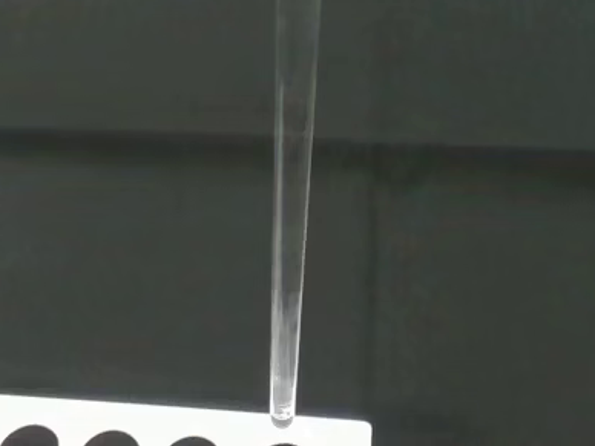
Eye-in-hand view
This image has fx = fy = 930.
### how far the rod at (293, 155) from the spot at (327, 229)
~2.3 in

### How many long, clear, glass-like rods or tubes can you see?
Just one

### How far away from the viewer does the spot at (36, 262) sit?
~19.3 in

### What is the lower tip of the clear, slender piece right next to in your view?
The white surface with dark round spots

### between the rod at (293, 155) and the spot at (290, 318) which is further from camera
The rod at (293, 155)

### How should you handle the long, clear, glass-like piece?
Grip it gently and move it slowly, keeping it from knocking into anything, since it looks thin and breakable.

